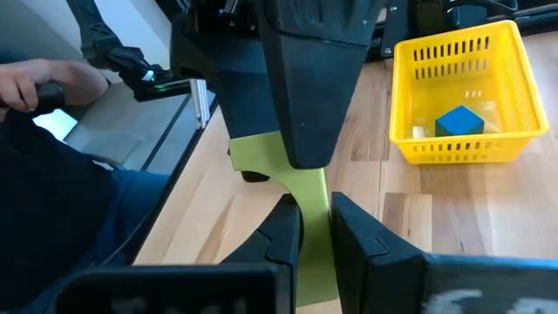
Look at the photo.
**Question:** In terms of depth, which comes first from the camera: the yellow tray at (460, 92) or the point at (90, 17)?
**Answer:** the yellow tray at (460, 92)

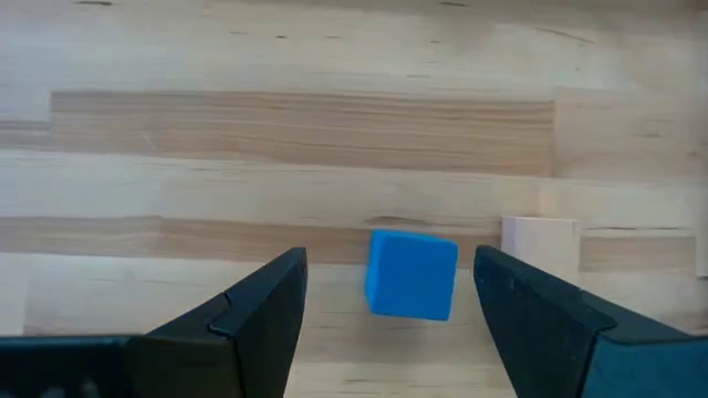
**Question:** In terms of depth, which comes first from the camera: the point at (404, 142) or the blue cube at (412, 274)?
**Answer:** the blue cube at (412, 274)

